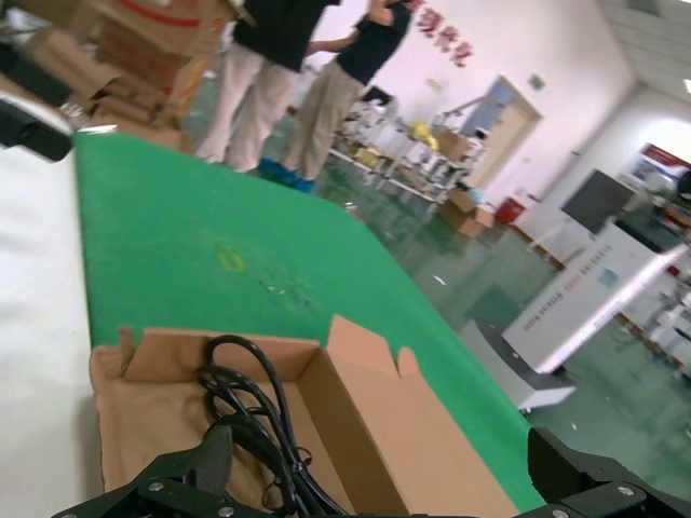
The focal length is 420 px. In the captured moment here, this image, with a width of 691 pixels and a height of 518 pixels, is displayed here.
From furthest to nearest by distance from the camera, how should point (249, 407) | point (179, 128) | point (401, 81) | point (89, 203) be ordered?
point (401, 81)
point (179, 128)
point (89, 203)
point (249, 407)

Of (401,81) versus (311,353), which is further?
(401,81)

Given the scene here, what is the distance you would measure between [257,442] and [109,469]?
11.3 centimetres

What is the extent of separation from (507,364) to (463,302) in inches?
51.42

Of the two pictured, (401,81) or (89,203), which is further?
(401,81)

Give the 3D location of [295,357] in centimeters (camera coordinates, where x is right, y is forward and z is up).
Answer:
(-5.2, 41.8, -9.5)

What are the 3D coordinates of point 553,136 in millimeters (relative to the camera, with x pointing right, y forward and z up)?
(3130, 6400, 1907)

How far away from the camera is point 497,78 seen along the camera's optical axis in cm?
556.1

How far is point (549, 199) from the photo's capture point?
22.140 ft

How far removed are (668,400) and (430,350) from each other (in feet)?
16.096

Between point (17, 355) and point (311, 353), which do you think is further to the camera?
point (311, 353)

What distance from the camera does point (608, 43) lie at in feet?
19.156

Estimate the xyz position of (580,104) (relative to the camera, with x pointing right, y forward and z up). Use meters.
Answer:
(3.459, 6.235, 2.345)

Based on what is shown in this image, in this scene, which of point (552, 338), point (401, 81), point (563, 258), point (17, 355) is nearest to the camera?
point (17, 355)

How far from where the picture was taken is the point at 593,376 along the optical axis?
3653 mm

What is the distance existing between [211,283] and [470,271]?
3.982 meters

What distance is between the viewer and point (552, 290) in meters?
2.238

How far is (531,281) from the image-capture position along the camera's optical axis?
525.5 centimetres

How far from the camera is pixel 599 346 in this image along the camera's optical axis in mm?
4545

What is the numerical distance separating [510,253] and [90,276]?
6.020m

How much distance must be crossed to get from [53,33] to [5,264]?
1.422m

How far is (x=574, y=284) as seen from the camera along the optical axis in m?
2.165

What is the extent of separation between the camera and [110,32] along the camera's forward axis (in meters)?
1.560
